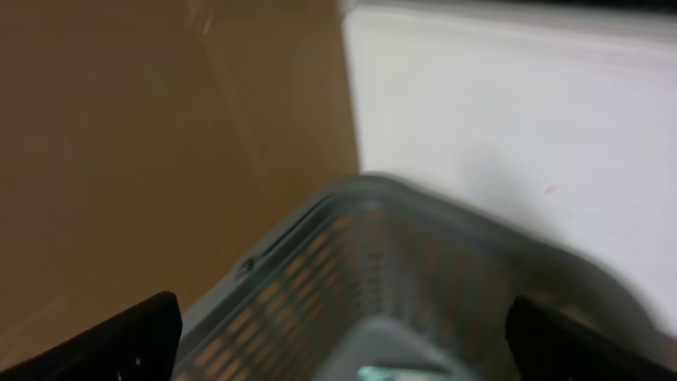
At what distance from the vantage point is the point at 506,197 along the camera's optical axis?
1.749 ft

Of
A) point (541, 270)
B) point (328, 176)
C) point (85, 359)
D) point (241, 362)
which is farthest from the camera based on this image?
point (328, 176)

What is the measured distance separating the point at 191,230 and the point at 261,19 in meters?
0.305

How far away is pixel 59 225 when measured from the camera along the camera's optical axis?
0.357 m

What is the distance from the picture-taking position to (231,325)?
0.996ft

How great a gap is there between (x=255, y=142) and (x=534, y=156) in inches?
15.58

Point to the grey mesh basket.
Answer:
(349, 213)

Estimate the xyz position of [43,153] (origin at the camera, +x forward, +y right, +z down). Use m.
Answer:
(0.329, -0.288, -0.036)

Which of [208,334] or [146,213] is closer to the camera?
[208,334]

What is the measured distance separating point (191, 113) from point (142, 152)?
76 millimetres

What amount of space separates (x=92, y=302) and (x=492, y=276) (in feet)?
1.477

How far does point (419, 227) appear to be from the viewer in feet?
1.162

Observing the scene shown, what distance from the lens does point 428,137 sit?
0.575 m

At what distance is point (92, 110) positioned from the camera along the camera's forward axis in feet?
1.142

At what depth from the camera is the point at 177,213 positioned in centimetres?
45.7

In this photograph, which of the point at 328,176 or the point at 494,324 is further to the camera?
the point at 328,176

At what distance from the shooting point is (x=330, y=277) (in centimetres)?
39.5

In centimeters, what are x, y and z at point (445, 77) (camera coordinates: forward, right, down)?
(48.6, 14.8, -16.2)
